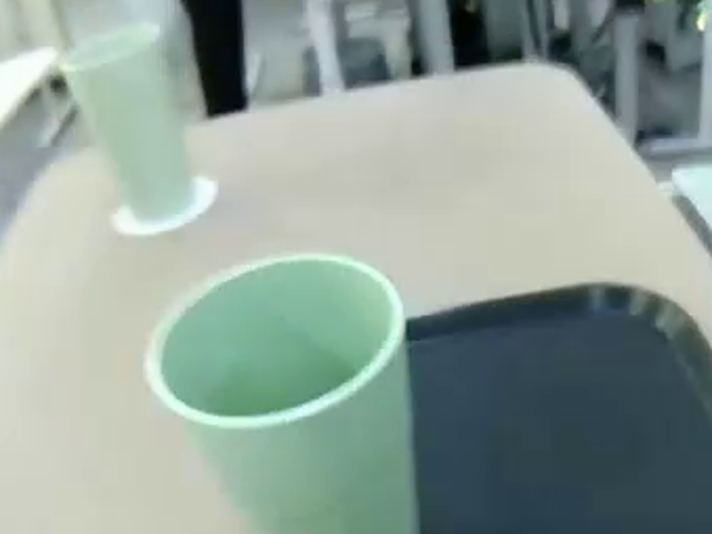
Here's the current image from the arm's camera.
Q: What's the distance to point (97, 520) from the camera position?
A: 40.3 centimetres.
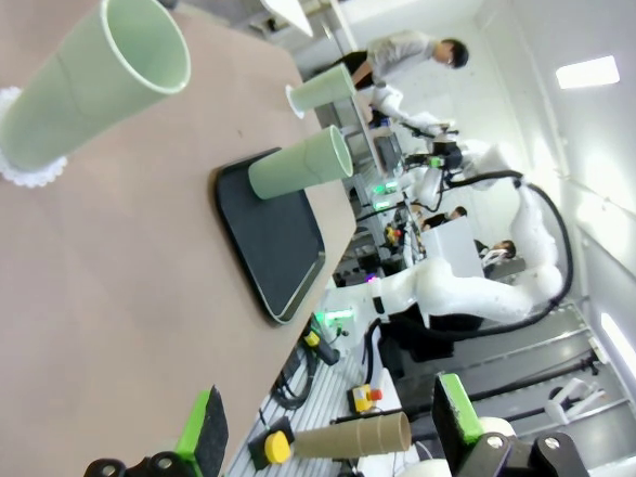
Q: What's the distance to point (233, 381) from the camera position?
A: 46.0 centimetres.
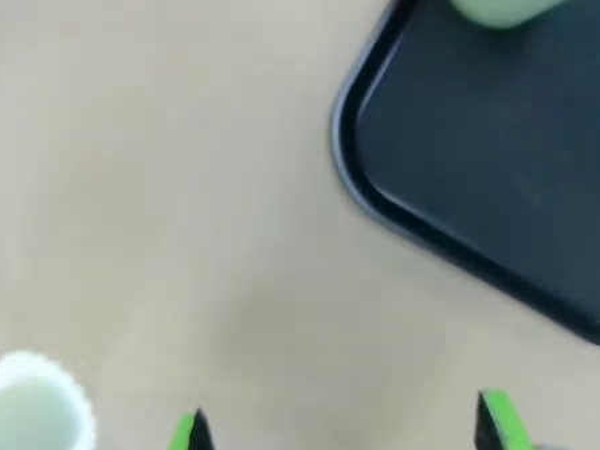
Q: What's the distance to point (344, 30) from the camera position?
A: 27.3 centimetres.
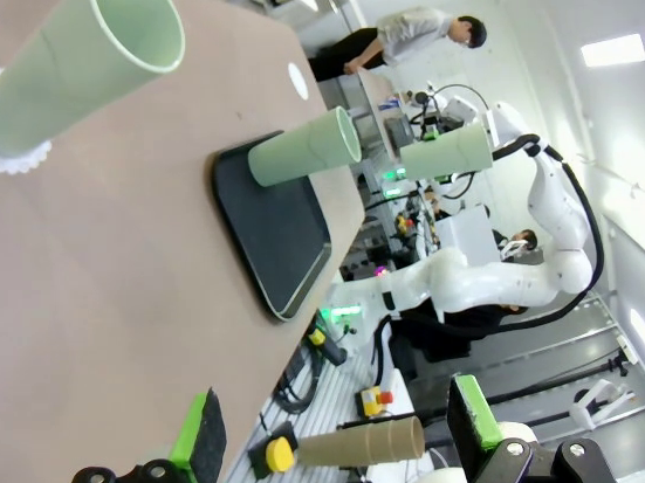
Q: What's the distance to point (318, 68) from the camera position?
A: 282.9 centimetres.
